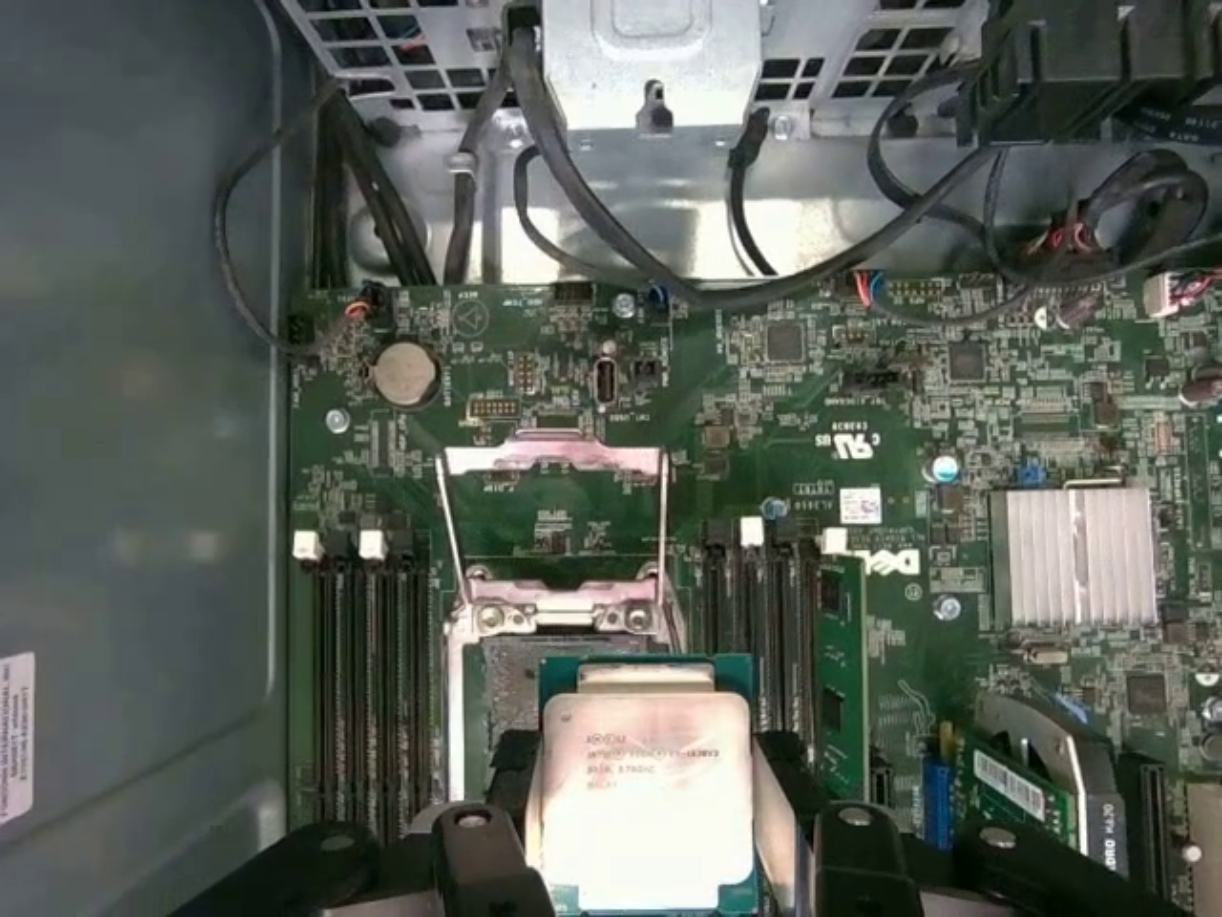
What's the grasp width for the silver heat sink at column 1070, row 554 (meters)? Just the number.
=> 0.045
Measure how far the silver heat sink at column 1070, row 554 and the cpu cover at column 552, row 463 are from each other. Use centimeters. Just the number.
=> 16.0
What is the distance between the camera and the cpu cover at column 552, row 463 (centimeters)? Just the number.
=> 24.5
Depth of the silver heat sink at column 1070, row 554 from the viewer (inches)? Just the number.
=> 8.9
